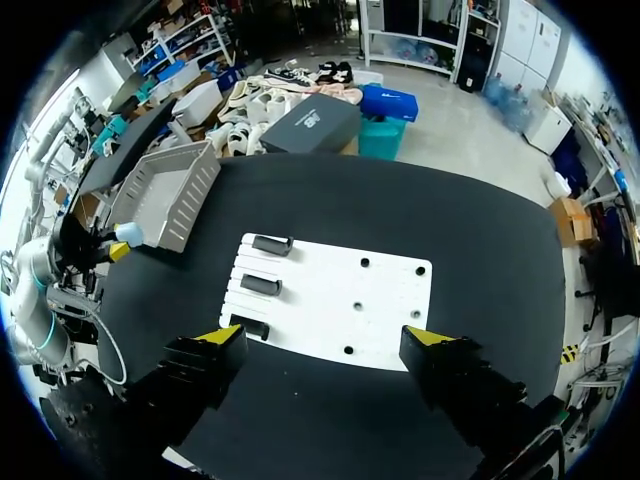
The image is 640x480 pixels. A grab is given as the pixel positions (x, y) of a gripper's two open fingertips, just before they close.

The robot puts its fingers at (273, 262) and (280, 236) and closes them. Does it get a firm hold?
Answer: Yes

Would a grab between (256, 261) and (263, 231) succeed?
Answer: Yes

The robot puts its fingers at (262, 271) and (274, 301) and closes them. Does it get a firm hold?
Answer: Yes

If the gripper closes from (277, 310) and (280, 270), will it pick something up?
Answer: Yes

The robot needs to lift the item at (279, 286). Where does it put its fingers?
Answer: [[262, 301], [269, 273]]

